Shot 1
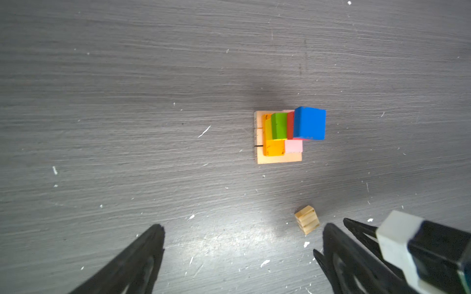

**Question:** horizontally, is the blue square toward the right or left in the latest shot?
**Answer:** Right.

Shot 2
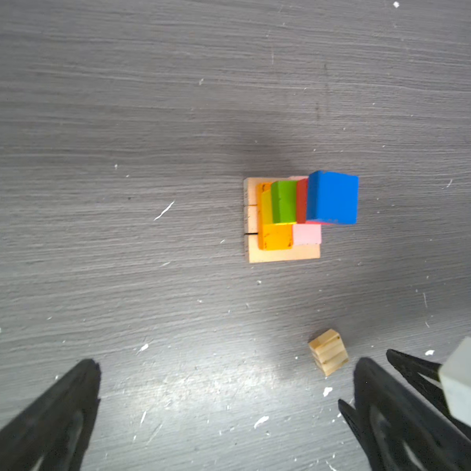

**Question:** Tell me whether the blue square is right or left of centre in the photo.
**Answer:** Right.

